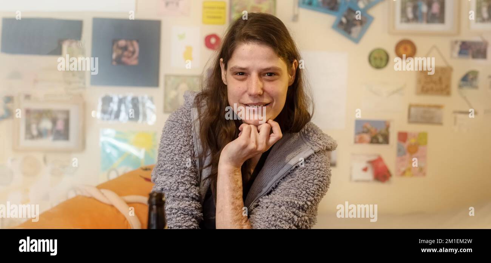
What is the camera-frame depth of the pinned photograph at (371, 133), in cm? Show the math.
Edge pixels: (354, 131), (389, 131)
Actual span parallel to the image plane ≈ 16.0 cm
Span in the image = 389 - 354 = 35 px
Focal length ≈ 430 px
Depth = focal length × actual span / span in the image = 430 × 16.0 / 35 = 196.6 cm
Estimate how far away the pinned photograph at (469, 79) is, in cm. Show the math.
Edge pixels: (458, 82), (478, 82)
Actual span parallel to the image plane ≈ 9.2 cm
Span in the image = 478 - 458 = 20 px
Depth = focal length × actual span / span in the image = 430 × 9.2 / 20 = 197.8 cm
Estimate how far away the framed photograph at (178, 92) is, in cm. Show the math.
Edge pixels: (169, 74), (169, 113)
Actual span parallel to the image plane ≈ 16.8 cm
Span in the image = 113 - 74 = 39 px
Depth = focal length × actual span / span in the image = 430 × 16.8 / 39 = 185.2 cm
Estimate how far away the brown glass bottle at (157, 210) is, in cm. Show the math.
Edge pixels: (157, 191), (156, 229)
Actual span parallel to the image plane ≈ 8.4 cm
Span in the image = √((157 - 156)² + (229 - 191)²) = 38 px
Depth = focal length × actual span / span in the image = 430 × 8.4 / 38 = 95.1 cm
